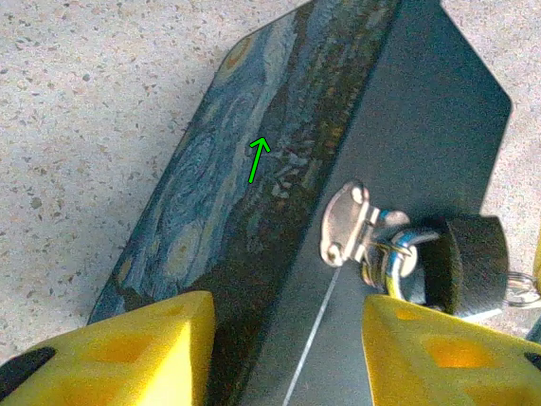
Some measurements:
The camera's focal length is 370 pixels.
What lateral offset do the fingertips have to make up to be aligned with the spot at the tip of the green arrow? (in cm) 0.9 centimeters to the left
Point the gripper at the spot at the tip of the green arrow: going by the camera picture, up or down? up
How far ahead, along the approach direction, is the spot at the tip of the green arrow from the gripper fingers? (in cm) about 5.0 centimeters
